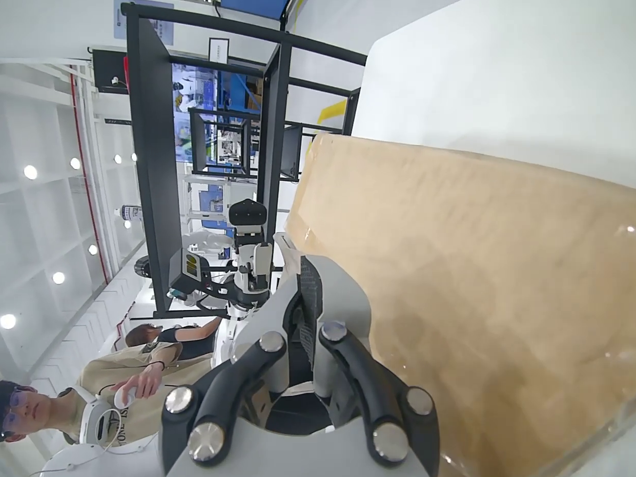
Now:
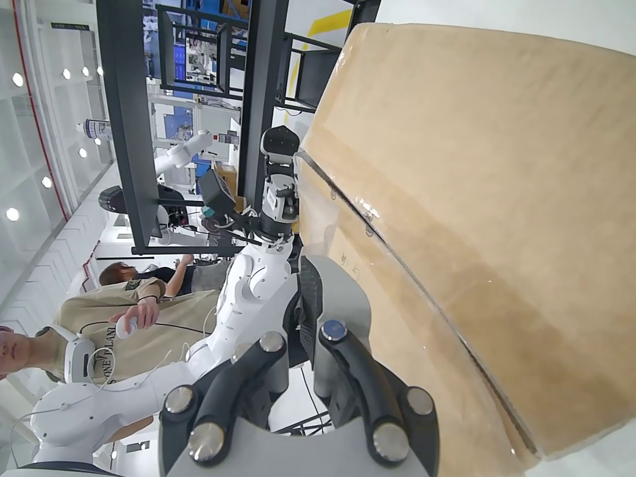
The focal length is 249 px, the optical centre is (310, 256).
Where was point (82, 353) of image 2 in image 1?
[98, 415]
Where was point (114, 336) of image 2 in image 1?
[127, 400]
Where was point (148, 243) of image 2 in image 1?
[169, 307]
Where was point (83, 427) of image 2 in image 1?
out of view
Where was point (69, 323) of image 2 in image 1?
[90, 384]
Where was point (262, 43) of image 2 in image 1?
[269, 134]
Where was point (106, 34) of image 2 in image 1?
[141, 136]
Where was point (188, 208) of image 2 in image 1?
[212, 273]
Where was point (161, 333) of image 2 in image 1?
hidden
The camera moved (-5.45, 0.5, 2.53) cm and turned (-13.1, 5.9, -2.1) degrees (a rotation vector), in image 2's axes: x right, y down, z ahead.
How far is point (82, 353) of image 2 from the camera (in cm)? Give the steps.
In image 1: (98, 415)
Lens distortion: too large to triangulate
Depth ≈ 69.3 cm
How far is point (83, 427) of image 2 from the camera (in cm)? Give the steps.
In image 1: out of view, so can't triangulate
Depth ≈ 38.2 cm
